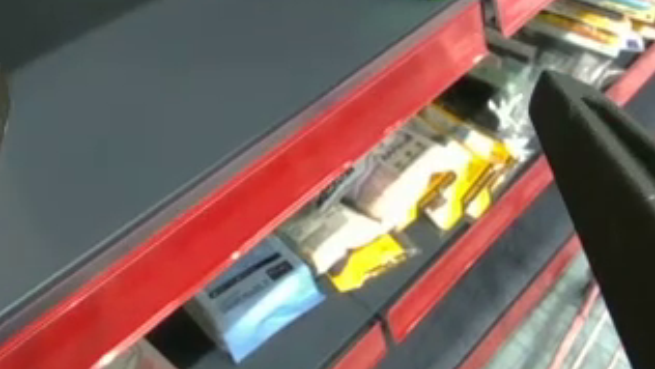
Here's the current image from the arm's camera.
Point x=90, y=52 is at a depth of 0.386 meters.
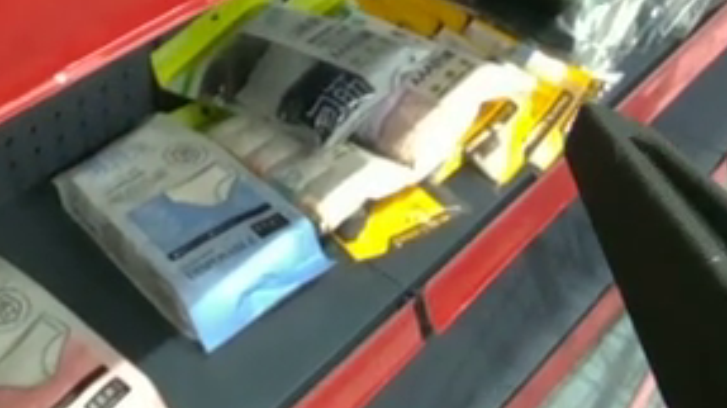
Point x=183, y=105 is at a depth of 0.750 meters.
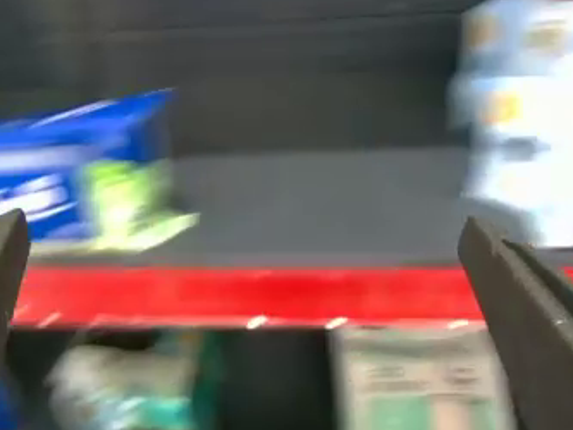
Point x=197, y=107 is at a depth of 0.574 meters.
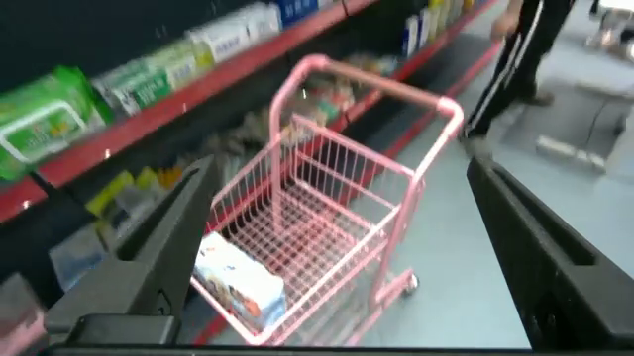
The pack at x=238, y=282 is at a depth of 0.647 meters.
